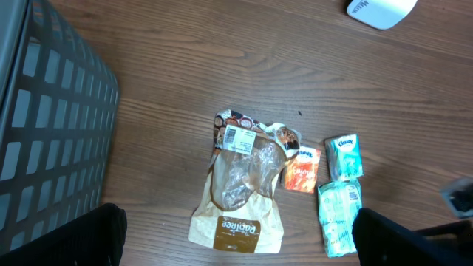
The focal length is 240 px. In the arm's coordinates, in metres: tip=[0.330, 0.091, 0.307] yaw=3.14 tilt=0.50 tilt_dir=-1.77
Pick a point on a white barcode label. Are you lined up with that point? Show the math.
White barcode label: at (239, 139)
Spot straight below the gripper: (217, 160)
Gap right in the picture: about 0.033 m
Gap up in the picture: about 0.034 m
Picture right, in the arm's axes = (cos(yaw), sin(yaw)) = (cos(3.14), sin(3.14)) = (-1.000, 0.002)
Picture up, in the arm's axes = (-sin(yaw), cos(yaw)) = (-0.002, -1.000)
Move = gap right * picture right + gap up * picture up = 0.033 * (-1.000, 0.002) + 0.034 * (-0.002, -1.000) = (-0.033, -0.034) m
Target = tip + move = (0.330, 0.091) + (-0.033, -0.034) = (0.297, 0.057) m
Length of the move = sqrt((-0.033)^2 + (-0.034)^2) = 0.047 m
Lined up (within 0.02 m)? 0.047 >= 0.02, so no
